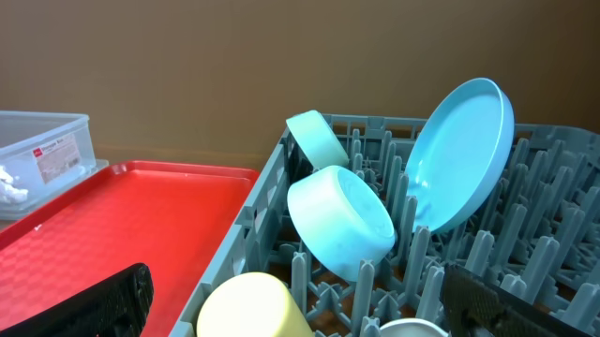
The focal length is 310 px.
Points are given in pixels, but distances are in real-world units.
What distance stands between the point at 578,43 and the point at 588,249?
335 mm

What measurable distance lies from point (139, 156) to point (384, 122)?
1.643 feet

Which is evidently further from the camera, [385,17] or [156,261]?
[385,17]

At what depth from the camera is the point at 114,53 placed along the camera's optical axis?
1.973ft

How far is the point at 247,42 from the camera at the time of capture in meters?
0.56

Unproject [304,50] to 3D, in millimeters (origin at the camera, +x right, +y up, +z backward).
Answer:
(13, 212, -546)

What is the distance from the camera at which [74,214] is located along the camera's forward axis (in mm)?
441

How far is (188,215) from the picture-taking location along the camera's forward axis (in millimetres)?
441

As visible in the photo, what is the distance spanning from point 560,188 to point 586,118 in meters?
0.23

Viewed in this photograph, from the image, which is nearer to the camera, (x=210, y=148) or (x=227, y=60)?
(x=227, y=60)

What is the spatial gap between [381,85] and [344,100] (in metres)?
0.07

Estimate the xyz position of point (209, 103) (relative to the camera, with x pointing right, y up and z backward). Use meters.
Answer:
(-0.177, 0.131, -0.616)

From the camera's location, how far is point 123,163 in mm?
566

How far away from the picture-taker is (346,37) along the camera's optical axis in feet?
1.73

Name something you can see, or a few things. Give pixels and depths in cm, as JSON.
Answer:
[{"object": "blue plate", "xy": [460, 153], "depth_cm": 35.7}, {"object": "red serving tray", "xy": [112, 215], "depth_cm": 43.9}, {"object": "grey rack", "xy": [253, 225], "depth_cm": 29.7}]

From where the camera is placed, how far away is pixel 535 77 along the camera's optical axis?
0.51 metres

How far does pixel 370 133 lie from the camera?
22.16 inches

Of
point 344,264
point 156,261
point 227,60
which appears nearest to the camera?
point 344,264
